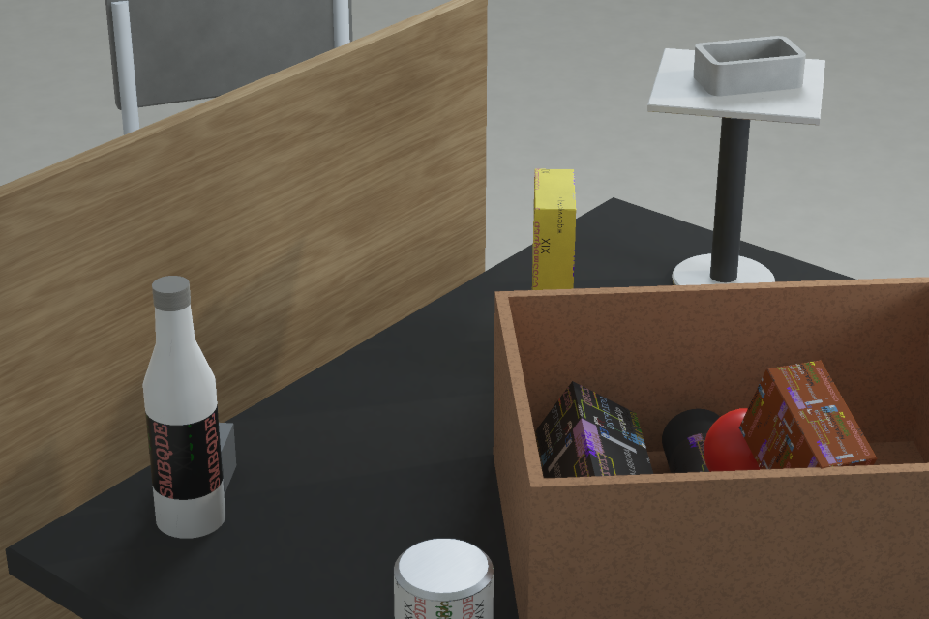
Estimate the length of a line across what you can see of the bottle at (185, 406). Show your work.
True span ≈ 5.9 cm
Endpoints: (145, 409), (217, 404)
Span in pixels = √((217 - 145)² + (409 - 404)²) = 72 px
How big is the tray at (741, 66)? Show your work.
True span ≈ 10.9 cm
Endpoints: (694, 71), (804, 60)
Span in pixels = √((804 - 694)² + (71 - 60)²) = 111 px
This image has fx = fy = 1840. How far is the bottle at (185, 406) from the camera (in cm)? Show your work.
Depth = focal length × true span / span in pixels = 1840 × 5.9 / 72 = 150.8 cm
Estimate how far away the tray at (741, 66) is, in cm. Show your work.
Depth = focal length × true span / span in pixels = 1840 × 10.9 / 111 = 180.7 cm
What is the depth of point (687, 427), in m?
1.62
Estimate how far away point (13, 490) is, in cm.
183.1
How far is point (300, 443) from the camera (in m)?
1.71
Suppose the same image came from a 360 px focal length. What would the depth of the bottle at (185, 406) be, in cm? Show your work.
Depth = focal length × true span / span in pixels = 360 × 5.9 / 72 = 29.5 cm
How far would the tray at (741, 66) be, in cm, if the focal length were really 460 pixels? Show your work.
Depth = focal length × true span / span in pixels = 460 × 10.9 / 111 = 45.2 cm
